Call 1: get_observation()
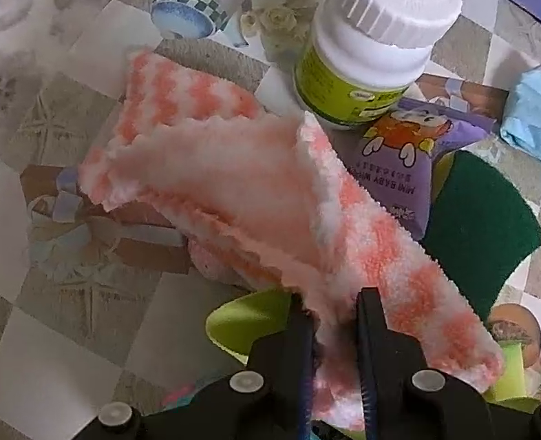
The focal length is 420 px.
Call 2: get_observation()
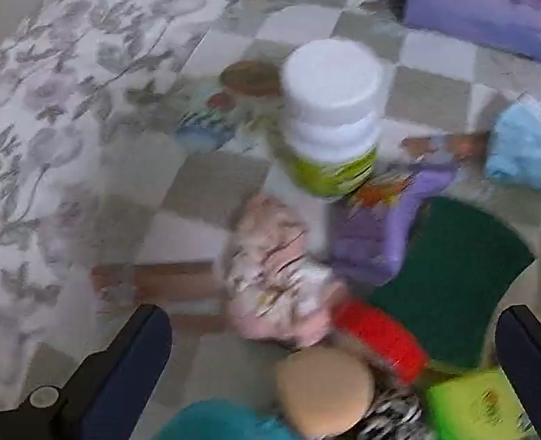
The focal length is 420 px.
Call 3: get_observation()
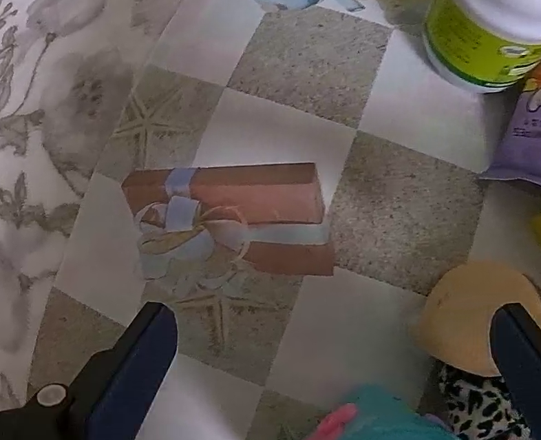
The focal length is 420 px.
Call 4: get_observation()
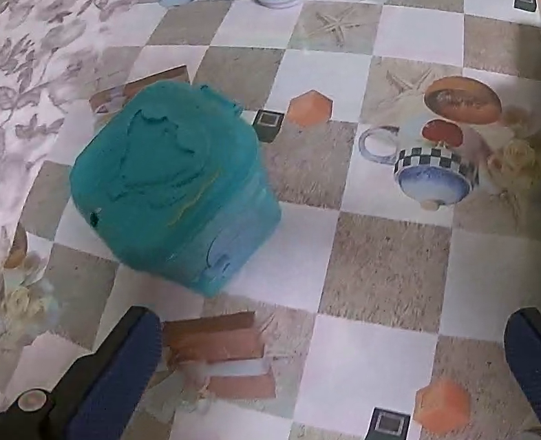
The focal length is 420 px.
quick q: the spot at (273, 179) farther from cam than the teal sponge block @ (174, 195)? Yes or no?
Yes

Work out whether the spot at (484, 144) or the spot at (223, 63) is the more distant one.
That would be the spot at (223, 63).

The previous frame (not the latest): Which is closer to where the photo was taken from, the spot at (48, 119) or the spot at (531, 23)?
That's the spot at (531, 23).

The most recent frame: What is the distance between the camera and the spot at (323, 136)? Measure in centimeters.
That's 26.5 cm.

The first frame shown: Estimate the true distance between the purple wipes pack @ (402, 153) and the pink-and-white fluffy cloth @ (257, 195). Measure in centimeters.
Just about 8.8 cm.

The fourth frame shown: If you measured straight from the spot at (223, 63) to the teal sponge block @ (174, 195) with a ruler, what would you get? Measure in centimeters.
Close to 17.8 cm.

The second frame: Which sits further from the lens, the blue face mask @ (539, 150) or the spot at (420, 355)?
My answer is the blue face mask @ (539, 150).

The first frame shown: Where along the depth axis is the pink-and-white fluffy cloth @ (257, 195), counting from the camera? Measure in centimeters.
14.0 cm, roughly.

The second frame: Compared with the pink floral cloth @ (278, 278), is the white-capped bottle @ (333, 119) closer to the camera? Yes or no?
Yes

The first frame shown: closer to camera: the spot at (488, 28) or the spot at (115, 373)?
The spot at (115, 373) is nearer.

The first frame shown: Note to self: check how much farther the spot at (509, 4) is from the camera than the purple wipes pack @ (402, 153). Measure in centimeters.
9.0 cm behind.

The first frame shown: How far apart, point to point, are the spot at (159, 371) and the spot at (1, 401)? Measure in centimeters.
Roughly 9.3 cm in a straight line.

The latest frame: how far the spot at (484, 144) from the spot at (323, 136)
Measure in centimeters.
roughly 10.4 cm

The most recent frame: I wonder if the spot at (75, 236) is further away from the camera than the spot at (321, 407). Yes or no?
Yes

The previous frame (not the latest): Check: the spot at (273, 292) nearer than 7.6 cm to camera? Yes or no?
No

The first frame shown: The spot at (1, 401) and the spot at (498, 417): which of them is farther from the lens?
Looks like the spot at (1, 401).

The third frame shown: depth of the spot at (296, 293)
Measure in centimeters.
About 17.9 cm from the camera.

